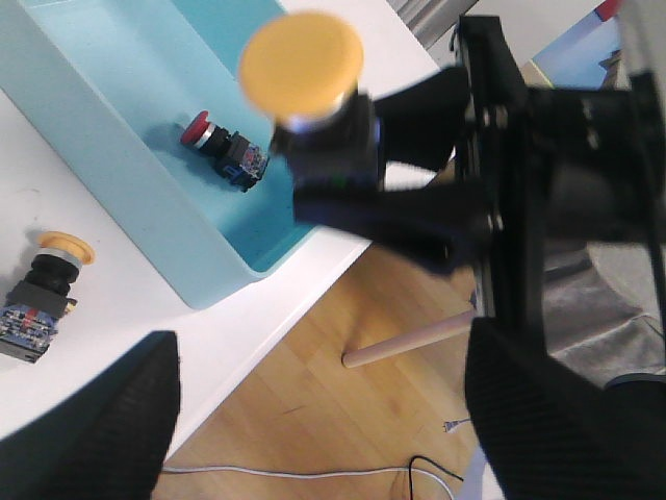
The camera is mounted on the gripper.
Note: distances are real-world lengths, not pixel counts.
The Euclidean distance from the spot at pixel [446, 258] to the spot at pixel [102, 171] measures 28 centimeters.
The camera's distance to the spot at pixel [514, 318] comes out to 17 centimeters.
Seen from the camera, the spot at pixel [310, 299] lies further off than the spot at pixel [446, 258] by about 29 centimeters.
